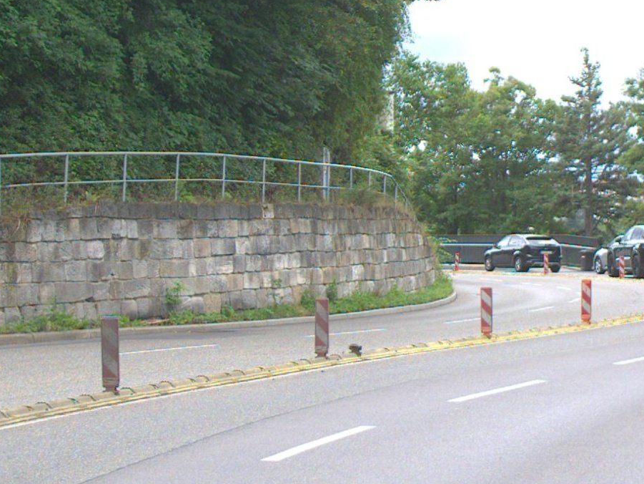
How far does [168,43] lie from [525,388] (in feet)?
63.8

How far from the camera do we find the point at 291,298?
43.1 meters

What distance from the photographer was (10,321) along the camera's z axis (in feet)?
110

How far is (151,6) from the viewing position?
135 feet

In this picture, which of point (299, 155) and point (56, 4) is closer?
point (56, 4)

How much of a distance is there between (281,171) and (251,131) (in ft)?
7.81

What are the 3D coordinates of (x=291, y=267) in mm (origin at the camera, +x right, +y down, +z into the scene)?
(-528, 440, 43191)

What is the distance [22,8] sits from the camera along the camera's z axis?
37.3 metres

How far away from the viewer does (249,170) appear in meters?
45.9

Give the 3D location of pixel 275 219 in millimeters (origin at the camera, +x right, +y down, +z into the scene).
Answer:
(-807, -386, 42555)

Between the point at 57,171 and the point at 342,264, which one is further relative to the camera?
the point at 342,264

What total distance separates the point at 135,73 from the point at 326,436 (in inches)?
890

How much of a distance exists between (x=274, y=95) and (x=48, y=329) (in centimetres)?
1330

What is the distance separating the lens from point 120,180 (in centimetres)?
4043

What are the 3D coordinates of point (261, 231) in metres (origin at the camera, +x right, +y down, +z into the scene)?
(-1.04, -0.17, 41.95)

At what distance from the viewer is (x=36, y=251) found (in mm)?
34637

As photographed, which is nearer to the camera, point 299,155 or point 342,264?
point 342,264

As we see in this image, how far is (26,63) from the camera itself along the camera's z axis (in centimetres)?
3764

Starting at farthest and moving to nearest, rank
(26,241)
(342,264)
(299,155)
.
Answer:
(299,155) → (342,264) → (26,241)

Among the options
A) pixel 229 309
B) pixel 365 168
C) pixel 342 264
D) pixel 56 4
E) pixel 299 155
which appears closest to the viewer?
pixel 56 4

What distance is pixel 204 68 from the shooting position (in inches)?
1695

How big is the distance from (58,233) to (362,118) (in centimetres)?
1767

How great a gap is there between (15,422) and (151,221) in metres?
19.8
